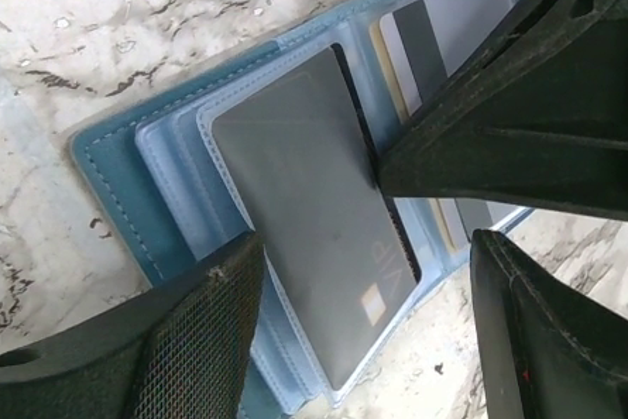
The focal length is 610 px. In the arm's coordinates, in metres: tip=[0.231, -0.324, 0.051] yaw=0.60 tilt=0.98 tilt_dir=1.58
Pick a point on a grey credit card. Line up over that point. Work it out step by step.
Grey credit card: at (292, 138)
Spot straight below the gripper: (302, 224)
Gap right in the image ≈ -0.002 m
Gap up in the image ≈ 0.023 m
Image right, in the arm's axes = (cos(yaw), sin(yaw)) = (cos(0.60), sin(0.60)) = (0.825, 0.565)
Image up, in the arm's axes = (-sin(yaw), cos(yaw)) = (-0.565, 0.825)
Move = gap right * image right + gap up * image up = -0.002 * (0.825, 0.565) + 0.023 * (-0.565, 0.825) = (-0.015, 0.018) m
New position = tip + move = (0.231, -0.324) + (-0.015, 0.018) = (0.216, -0.306) m
Distance to move = sqrt((-0.015)^2 + 0.018^2) = 0.023 m
Already lined up (within 0.02 m)? 0.023 >= 0.02, so no
